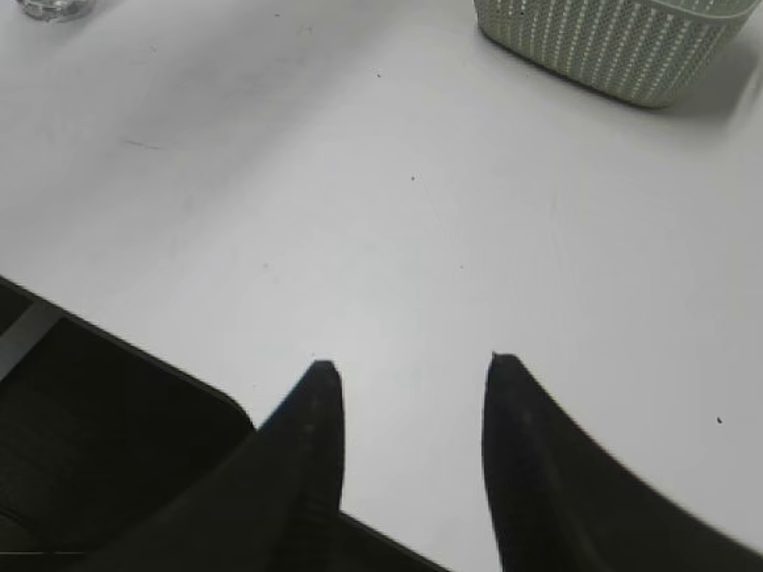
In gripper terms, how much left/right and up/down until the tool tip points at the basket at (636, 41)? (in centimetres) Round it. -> 15 right / 3 up
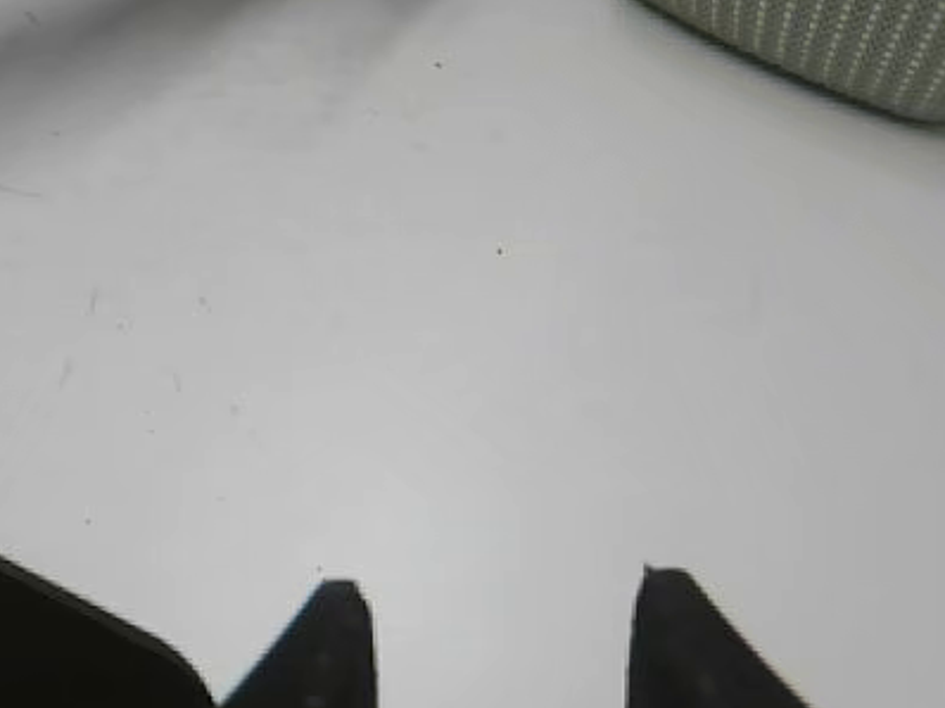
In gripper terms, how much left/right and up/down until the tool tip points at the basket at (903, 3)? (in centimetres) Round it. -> 15 right / 3 up
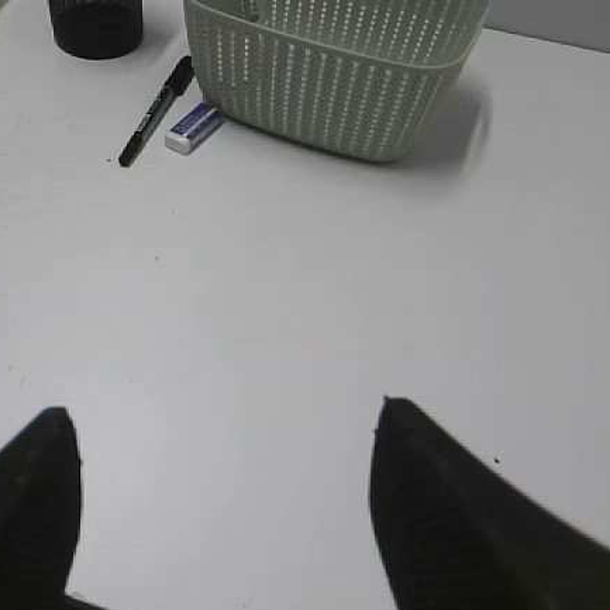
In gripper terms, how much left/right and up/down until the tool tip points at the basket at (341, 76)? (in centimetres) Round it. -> 8 right / 2 up
